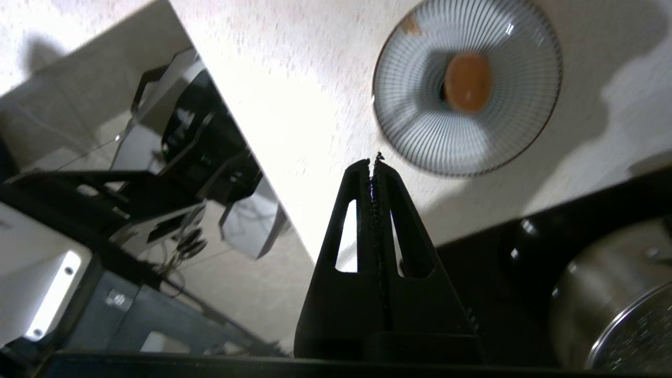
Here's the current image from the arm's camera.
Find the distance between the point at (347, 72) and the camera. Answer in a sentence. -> It's about 14 inches away.
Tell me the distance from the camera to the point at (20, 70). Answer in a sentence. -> That's 16 inches.
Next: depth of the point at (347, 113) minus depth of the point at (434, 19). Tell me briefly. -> 2 inches more distance.
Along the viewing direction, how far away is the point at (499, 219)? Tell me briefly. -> Roughly 16 inches from the viewpoint.
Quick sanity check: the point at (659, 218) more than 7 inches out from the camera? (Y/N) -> Y.
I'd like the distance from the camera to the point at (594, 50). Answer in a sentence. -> The camera is 13 inches from the point at (594, 50).
